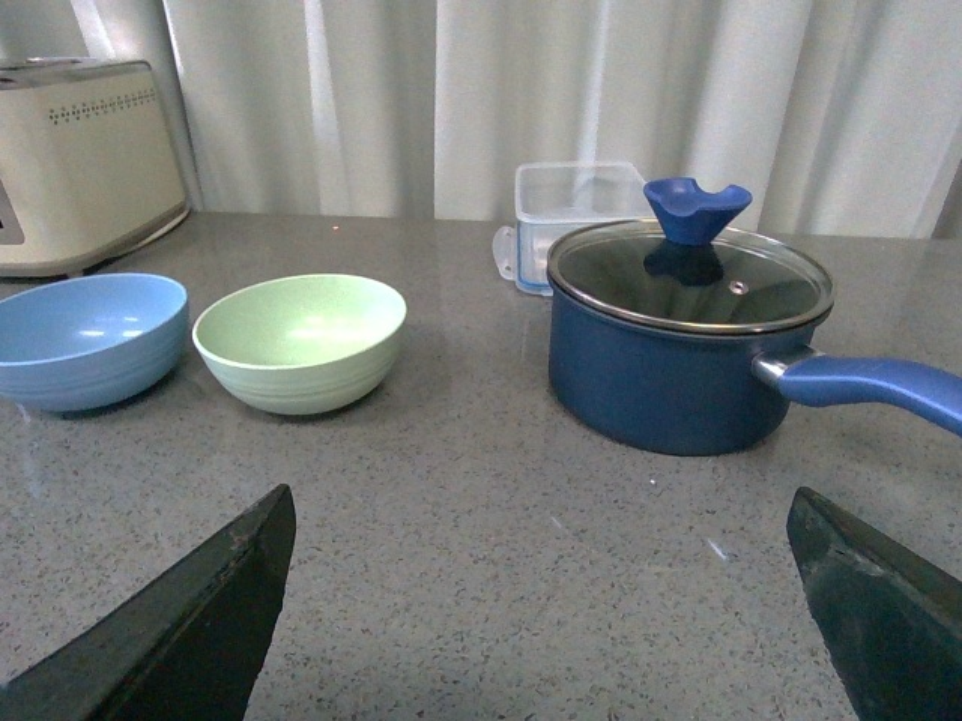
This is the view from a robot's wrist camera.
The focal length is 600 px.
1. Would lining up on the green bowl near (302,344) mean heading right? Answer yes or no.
No
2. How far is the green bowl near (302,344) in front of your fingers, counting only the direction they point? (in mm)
Approx. 315 millimetres
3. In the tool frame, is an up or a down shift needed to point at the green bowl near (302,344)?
Down
